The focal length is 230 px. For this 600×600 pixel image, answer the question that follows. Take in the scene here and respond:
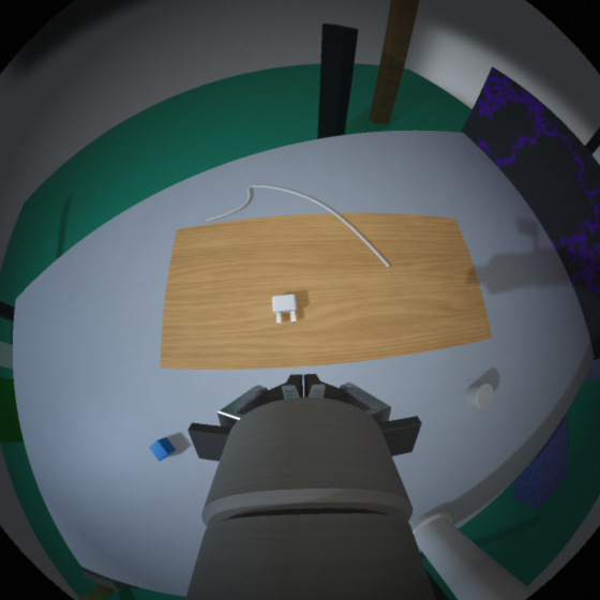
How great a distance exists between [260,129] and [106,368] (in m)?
2.39

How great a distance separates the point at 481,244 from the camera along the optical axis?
40.6cm

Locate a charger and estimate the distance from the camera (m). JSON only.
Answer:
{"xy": [284, 305], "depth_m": 0.348}

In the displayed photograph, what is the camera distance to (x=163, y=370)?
333 millimetres

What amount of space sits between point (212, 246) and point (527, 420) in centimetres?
75.0

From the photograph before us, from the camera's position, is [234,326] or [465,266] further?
[465,266]

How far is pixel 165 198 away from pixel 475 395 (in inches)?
29.14

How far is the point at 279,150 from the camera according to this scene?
0.49 metres

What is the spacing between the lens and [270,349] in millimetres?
344

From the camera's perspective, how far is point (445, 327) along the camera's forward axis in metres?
0.35

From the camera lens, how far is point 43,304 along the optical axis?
37.3cm

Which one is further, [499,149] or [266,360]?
[499,149]

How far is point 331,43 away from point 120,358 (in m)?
1.75

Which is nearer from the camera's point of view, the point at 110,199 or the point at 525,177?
the point at 525,177

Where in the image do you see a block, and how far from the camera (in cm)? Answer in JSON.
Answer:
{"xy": [162, 449], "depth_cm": 26.6}

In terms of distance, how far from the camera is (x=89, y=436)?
280 millimetres

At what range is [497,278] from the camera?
0.38 meters

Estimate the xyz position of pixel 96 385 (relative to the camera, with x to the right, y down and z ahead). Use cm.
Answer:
(-40.3, 16.9, 31.7)

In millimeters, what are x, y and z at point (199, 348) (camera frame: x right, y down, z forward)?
(-160, 78, 345)
